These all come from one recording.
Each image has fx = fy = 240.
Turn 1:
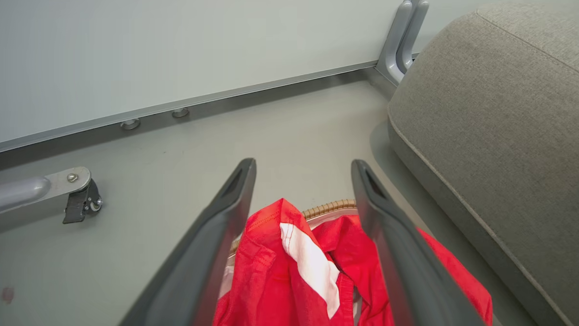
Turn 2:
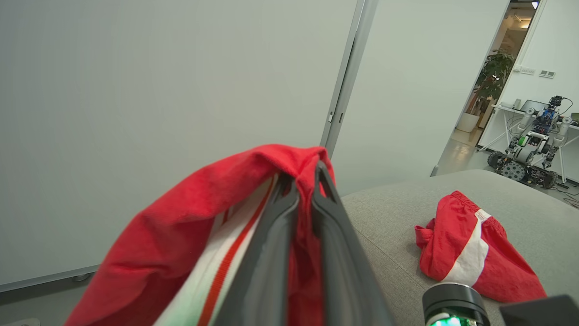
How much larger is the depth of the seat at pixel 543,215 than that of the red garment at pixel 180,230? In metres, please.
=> 0.578 m.
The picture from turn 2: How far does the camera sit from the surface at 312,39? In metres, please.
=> 0.619 m.
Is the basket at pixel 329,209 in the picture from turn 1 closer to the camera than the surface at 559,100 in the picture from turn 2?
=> Yes.
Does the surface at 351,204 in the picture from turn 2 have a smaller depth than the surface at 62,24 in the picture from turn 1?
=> No.
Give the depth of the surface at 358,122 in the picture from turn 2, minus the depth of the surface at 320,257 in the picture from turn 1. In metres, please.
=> 0.615 m.
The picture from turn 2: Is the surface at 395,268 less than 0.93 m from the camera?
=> Yes.
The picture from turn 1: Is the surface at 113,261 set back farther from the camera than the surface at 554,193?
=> Yes.
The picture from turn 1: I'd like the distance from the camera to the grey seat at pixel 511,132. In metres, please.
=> 0.273 m.
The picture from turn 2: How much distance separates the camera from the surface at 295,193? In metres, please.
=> 0.080 m.
